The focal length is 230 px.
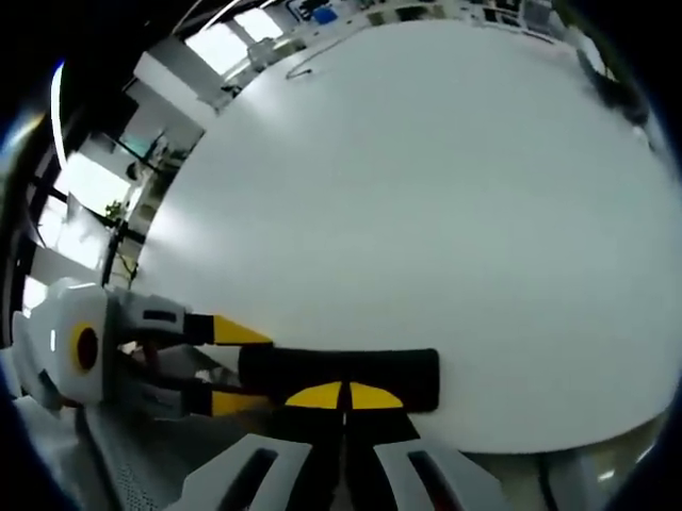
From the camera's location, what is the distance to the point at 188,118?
2811 millimetres

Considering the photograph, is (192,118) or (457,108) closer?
(457,108)

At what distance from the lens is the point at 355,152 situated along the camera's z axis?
202mm

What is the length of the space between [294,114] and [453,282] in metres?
0.354

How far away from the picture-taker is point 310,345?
15.5 centimetres

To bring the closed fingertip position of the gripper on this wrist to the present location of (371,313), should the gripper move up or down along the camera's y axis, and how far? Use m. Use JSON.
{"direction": "up", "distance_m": 0.030}

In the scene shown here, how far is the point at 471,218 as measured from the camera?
135 mm

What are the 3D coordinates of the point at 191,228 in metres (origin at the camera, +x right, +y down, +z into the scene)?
(-0.257, -0.079, 0.315)

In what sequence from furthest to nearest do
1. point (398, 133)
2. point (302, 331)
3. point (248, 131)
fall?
point (248, 131), point (398, 133), point (302, 331)

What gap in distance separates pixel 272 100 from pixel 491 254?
0.547m

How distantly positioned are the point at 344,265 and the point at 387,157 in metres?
0.110

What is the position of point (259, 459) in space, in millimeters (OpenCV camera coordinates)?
(-26, 59, 50)

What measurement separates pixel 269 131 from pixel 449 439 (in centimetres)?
44.8

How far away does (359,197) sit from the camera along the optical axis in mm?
180

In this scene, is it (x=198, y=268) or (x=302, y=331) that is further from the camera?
(x=198, y=268)

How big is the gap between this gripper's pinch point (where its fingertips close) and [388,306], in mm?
42

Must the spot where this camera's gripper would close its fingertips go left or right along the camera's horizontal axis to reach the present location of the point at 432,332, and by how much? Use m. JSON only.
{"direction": "right", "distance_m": 0.042}

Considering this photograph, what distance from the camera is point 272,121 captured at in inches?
12.88

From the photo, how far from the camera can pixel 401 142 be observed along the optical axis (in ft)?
0.602

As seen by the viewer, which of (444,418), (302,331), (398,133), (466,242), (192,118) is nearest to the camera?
(444,418)

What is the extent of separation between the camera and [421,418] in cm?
10.9

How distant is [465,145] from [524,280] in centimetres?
12.7

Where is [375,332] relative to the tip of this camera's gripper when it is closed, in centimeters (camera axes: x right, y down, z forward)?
(1.0, -1.8, 1.2)

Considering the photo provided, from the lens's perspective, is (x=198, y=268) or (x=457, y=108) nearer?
(x=457, y=108)

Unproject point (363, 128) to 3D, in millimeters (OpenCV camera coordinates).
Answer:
(24, -164, 212)

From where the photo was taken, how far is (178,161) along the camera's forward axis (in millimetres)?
1513
